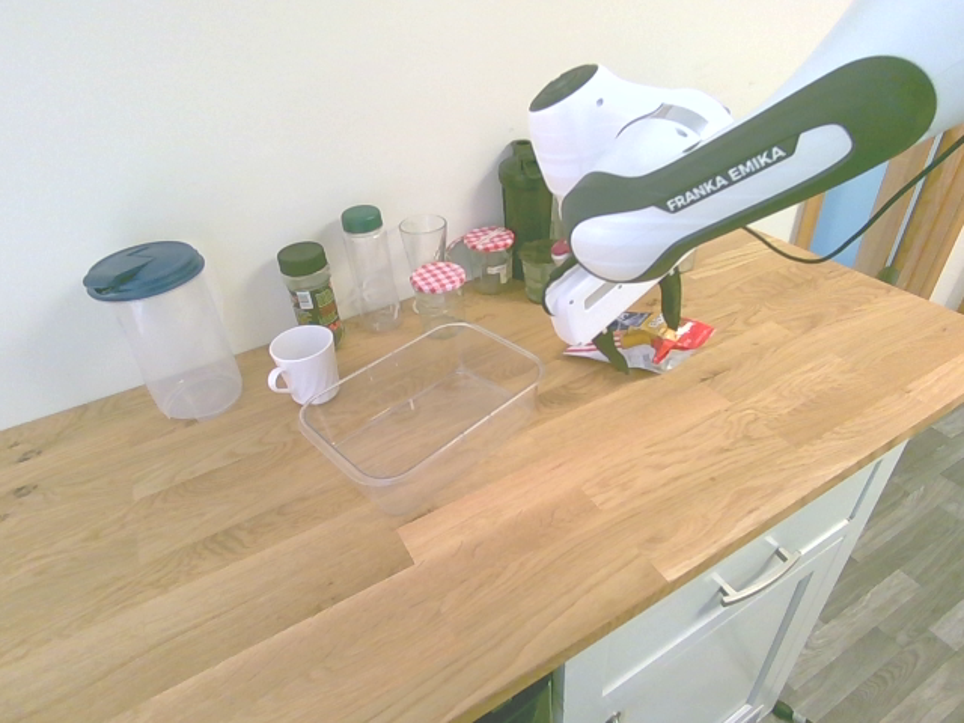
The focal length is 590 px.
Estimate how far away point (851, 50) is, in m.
0.307
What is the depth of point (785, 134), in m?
0.333
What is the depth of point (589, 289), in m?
0.616
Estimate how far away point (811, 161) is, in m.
0.338
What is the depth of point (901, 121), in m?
0.304
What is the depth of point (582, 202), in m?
0.445
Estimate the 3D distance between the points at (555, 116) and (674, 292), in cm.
28.7
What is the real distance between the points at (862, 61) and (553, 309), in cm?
35.5
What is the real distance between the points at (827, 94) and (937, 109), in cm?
5.3
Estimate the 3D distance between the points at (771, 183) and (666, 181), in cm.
6.4
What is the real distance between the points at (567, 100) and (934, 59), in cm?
26.0
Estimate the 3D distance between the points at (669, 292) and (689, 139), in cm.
26.5
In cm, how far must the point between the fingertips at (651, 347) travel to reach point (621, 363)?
6.0
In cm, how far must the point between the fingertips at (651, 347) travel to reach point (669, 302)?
6.3
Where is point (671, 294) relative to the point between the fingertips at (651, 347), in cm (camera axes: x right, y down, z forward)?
1.1, -6.1, -4.2
